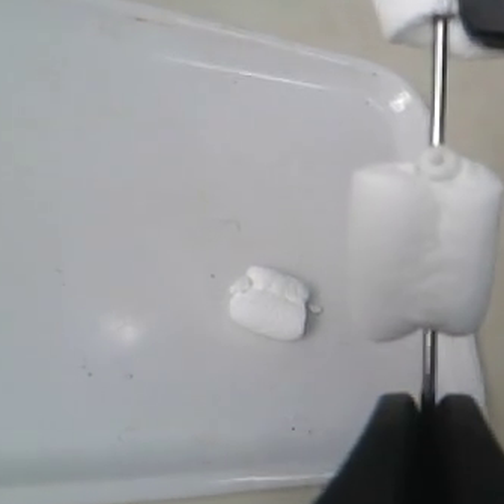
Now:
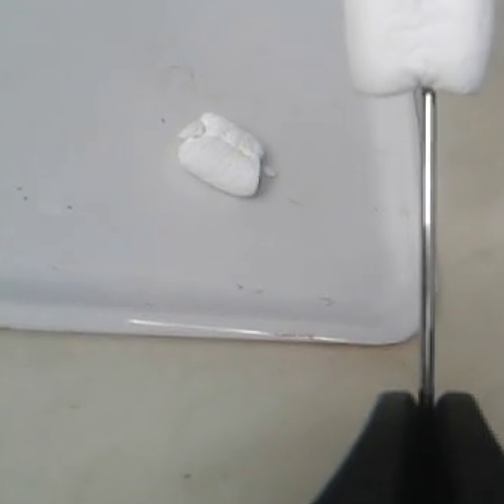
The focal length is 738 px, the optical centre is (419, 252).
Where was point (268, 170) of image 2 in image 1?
[313, 308]
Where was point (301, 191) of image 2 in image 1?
[346, 324]
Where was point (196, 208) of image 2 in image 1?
[247, 358]
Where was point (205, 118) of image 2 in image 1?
[251, 271]
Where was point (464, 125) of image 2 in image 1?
[502, 228]
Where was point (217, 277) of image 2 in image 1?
[270, 424]
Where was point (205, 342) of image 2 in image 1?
[262, 491]
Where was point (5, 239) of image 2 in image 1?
[75, 418]
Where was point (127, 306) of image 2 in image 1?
[188, 467]
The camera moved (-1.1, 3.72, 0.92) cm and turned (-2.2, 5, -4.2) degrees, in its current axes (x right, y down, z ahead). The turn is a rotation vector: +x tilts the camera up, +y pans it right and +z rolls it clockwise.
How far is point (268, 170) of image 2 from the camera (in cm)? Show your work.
In image 1: (313, 308)
Lens distortion: small
With the camera's turn undone = (313, 308) rotated by (2.2, -5, 4.2) degrees = (244, 270)
Parallax in y = 270 - 170 = 100 px
Pixels from centre = 270 - 252 = 18 px
Depth = (focal length · move down - pixels from centre · move ahead) / parallax = (738 · 3.72 - 18 · 0.92) / 100 = (2745.36 - 16.56) / 100 = 2728.8 / 100 = 27.3 cm
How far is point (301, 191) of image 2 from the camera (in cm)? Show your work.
In image 1: (346, 324)
Lens distortion: small
With the camera's turn undone = (346, 324) rotated by (2.2, -5, 4.2) degrees = (276, 288)
Parallax in y = 288 - 191 = 97 px
Pixels from centre = 288 - 252 = 36 px
Depth = (focal length · move down - pixels from centre · move ahead) / parallax = (738 · 3.72 - 36 · 0.92) / 97 = (2745.36 - 33.12) / 97 = 2712.24 / 97 = 28.0 cm
